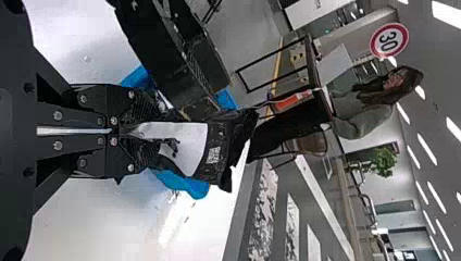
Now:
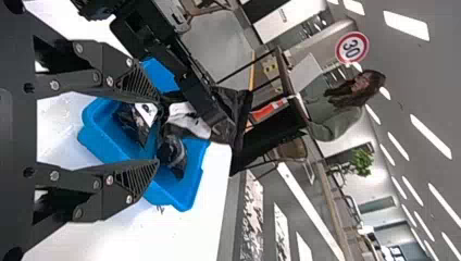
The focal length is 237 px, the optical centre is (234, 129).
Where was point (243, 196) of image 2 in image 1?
[257, 184]
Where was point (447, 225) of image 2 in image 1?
out of view
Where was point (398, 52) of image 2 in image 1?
[442, 48]
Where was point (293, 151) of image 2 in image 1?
[312, 145]
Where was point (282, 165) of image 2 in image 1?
[300, 158]
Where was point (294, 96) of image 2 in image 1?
[320, 88]
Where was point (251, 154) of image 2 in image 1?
[270, 144]
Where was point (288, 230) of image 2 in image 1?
[299, 221]
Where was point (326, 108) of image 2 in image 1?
[354, 104]
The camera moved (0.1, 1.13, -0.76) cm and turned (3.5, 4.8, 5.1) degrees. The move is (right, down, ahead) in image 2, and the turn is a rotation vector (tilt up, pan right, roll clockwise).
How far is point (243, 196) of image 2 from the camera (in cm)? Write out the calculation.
In image 1: (257, 184)
Lens distortion: small
With the camera's turn undone = (257, 184) rotated by (-3.5, -4.8, -5.1) degrees = (243, 198)
Parallax in y = 198 - 196 = 2 px, too small to triangulate
Depth: about 248.3 cm
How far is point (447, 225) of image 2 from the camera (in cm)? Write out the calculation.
In image 1: out of view, so can't triangulate
Depth: about 633.4 cm
